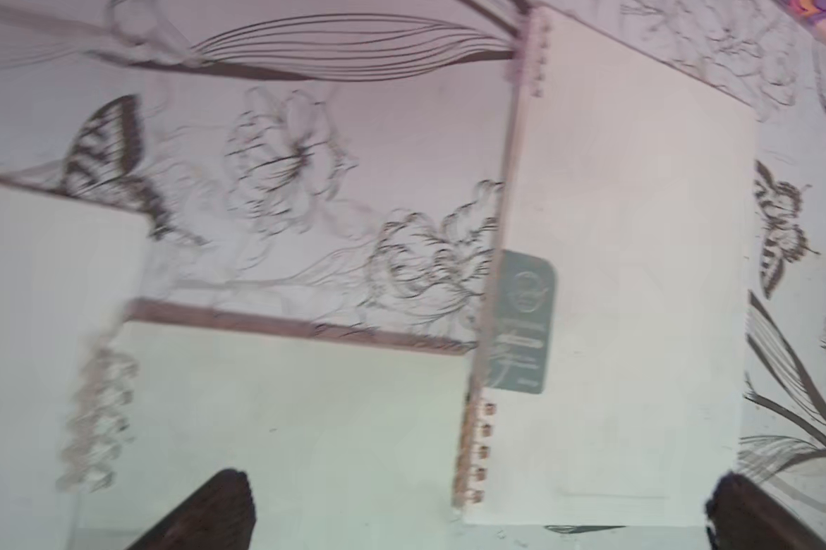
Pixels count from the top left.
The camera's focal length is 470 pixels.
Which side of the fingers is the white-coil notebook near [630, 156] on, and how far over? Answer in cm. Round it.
right by 9 centimetres
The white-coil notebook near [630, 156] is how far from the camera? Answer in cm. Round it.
29 centimetres
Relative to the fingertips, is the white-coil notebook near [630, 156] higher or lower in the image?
higher
